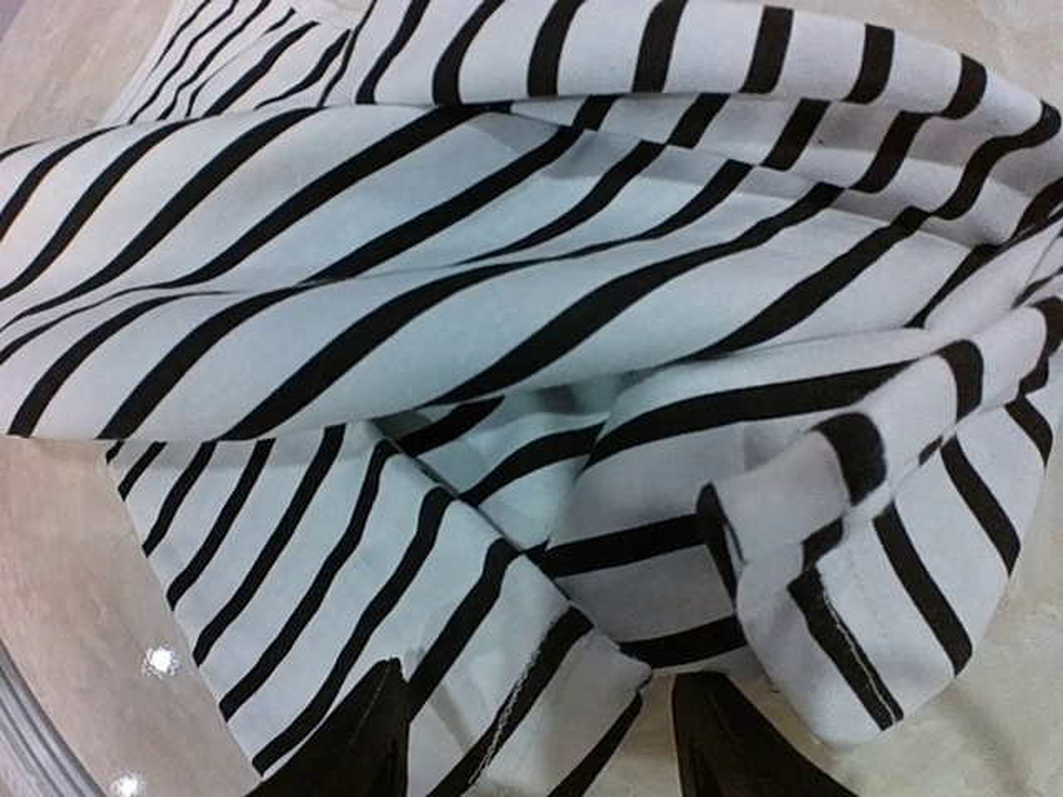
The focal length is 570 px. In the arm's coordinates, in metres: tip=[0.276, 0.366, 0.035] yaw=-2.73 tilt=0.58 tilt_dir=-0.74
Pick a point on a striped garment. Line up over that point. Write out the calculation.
Striped garment: pixel (543, 352)
Going straight down, the gripper lands at: (547, 679)
Offset right in the picture ~ 0.004 m
Offset up in the picture ~ 0.059 m
Picture right, in the arm's axes = (cos(yaw), sin(yaw)) = (cos(-2.73), sin(-2.73)) = (-0.916, -0.400)
Picture up, in the arm's axes = (-sin(yaw), cos(yaw)) = (0.400, -0.916)
Move = offset right * picture right + offset up * picture up = 0.004 * (-0.916, -0.400) + 0.059 * (0.400, -0.916) = (0.020, -0.056) m
Target = tip + move = (0.276, 0.366) + (0.020, -0.056) = (0.296, 0.310) m
Length of the move = sqrt(0.020**2 + (-0.056)**2) = 0.059 m
Lined up to begin with (within 0.02 m)? 0.059 >= 0.02, so no
